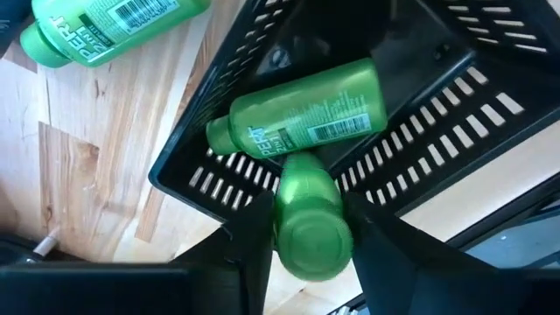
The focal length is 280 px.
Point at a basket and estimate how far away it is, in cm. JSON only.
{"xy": [465, 53], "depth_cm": 13.8}
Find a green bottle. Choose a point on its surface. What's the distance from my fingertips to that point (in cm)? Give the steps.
Where the fingertips would meet: at (308, 209), depth ≈ 11.0 cm
Green bottle: at (319, 109), depth ≈ 13.9 cm
Ahead = object depth - fingertip depth = 13.9 - 11.0 = 2.9 cm
Right of the fingertips ≈ 0.8 cm
Down from the fingertips ≈ -4.4 cm
Total distance = √(ahead² + right² + down²) = √(2.9² + 0.8² + (-4.4)²) = 5.3 cm
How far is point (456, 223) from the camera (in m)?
0.217
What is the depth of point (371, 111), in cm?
13.7
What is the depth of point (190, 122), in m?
0.122
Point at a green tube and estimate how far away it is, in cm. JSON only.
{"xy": [313, 235], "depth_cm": 8.3}
